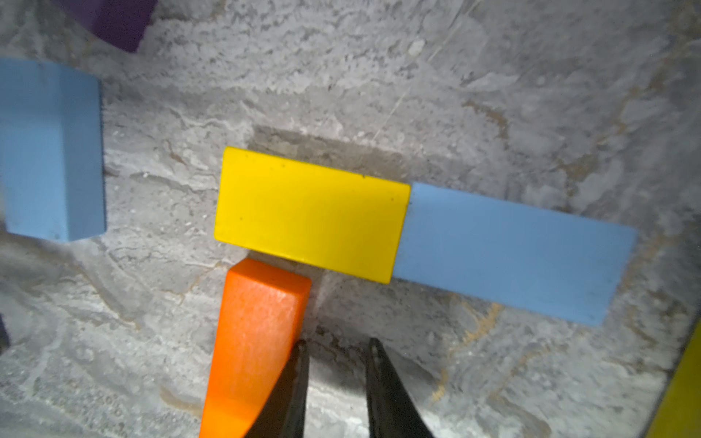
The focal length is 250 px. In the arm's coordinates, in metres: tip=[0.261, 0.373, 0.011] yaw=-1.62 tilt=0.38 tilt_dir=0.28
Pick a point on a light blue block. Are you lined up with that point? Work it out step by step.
Light blue block: at (508, 254)
Going straight down, the gripper lands at: (343, 352)
Error right in the picture ~ 0.049 m
Error up in the picture ~ 0.043 m
Picture right, in the arm's axes = (cos(yaw), sin(yaw)) = (cos(-1.62), sin(-1.62)) = (-0.049, -0.999)
Picture up, in the arm's axes = (-sin(yaw), cos(yaw)) = (0.999, -0.049)
Move = error right * picture right + error up * picture up = 0.049 * (-0.049, -0.999) + 0.043 * (0.999, -0.049) = (0.041, -0.051) m
Goal = tip + move = (0.261, 0.373) + (0.041, -0.051) = (0.302, 0.322) m
Length of the move = sqrt(0.041**2 + (-0.051)**2) = 0.065 m
Lined up (within 0.02 m)? 0.065 >= 0.02, so no
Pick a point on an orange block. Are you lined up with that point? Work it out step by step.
Orange block: at (253, 341)
Going straight down, the gripper lands at: (343, 352)
Error right in the picture ~ -0.029 m
Error up in the picture ~ 0.012 m
Picture right, in the arm's axes = (cos(yaw), sin(yaw)) = (cos(-1.62), sin(-1.62)) = (-0.049, -0.999)
Picture up, in the arm's axes = (-sin(yaw), cos(yaw)) = (0.999, -0.049)
Move = error right * picture right + error up * picture up = -0.029 * (-0.049, -0.999) + 0.012 * (0.999, -0.049) = (0.013, 0.028) m
Goal = tip + move = (0.261, 0.373) + (0.013, 0.028) = (0.274, 0.401) m
Length of the move = sqrt(0.013**2 + 0.028**2) = 0.031 m
Lined up (within 0.02 m)? 0.031 >= 0.02, so no
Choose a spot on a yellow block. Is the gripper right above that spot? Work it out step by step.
Yellow block: at (311, 215)
Going straight down, the gripper lands at: (343, 352)
Error right in the picture ~ -0.008 m
Error up in the picture ~ 0.053 m
Picture right, in the arm's axes = (cos(yaw), sin(yaw)) = (cos(-1.62), sin(-1.62)) = (-0.049, -0.999)
Picture up, in the arm's axes = (-sin(yaw), cos(yaw)) = (0.999, -0.049)
Move = error right * picture right + error up * picture up = -0.008 * (-0.049, -0.999) + 0.053 * (0.999, -0.049) = (0.053, 0.005) m
Goal = tip + move = (0.261, 0.373) + (0.053, 0.005) = (0.314, 0.378) m
Length of the move = sqrt(0.053**2 + 0.005**2) = 0.053 m
Lined up (within 0.02 m)? 0.053 >= 0.02, so no
